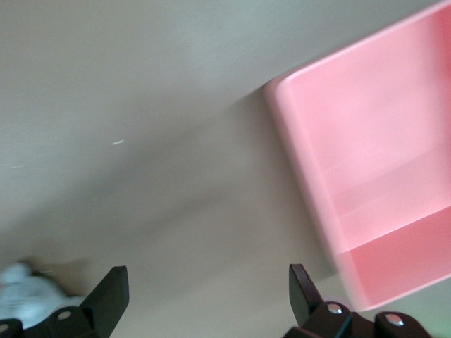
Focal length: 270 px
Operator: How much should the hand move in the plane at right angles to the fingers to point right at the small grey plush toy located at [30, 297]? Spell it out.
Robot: left eleven inches, down six inches
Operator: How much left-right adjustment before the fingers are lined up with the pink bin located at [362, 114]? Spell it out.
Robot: right eight inches
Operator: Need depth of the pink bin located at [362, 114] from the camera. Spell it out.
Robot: fifteen inches
